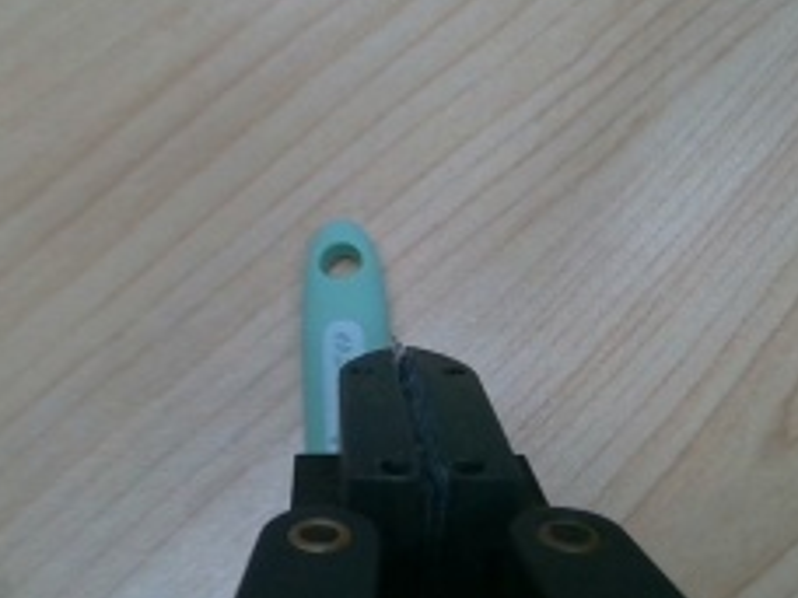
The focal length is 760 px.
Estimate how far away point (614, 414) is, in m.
0.128
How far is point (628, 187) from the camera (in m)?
0.141
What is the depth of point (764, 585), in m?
0.116
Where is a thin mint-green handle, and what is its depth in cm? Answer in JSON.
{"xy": [344, 299], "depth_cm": 13.2}
